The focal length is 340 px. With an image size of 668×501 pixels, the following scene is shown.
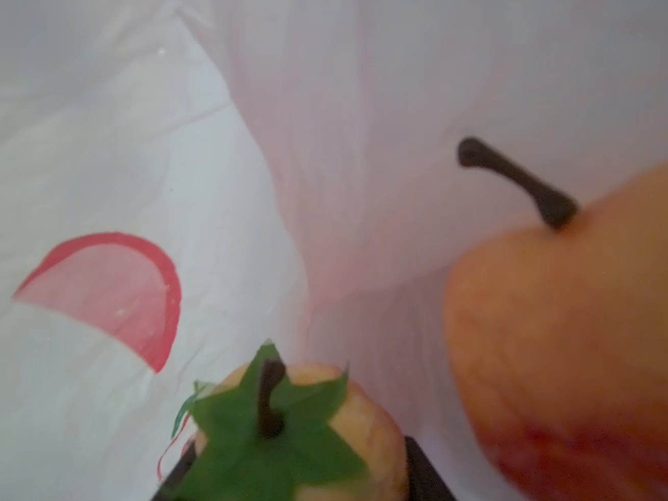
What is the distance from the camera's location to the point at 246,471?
0.063m

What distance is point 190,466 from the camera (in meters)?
0.074

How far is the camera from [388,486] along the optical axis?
68 millimetres

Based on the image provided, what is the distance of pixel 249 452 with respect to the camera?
65 mm

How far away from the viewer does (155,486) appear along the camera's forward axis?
139 mm

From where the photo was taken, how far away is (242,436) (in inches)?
2.64

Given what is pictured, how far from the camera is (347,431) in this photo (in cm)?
7.0

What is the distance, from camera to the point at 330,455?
6.6 centimetres

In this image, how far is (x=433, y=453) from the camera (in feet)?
0.395
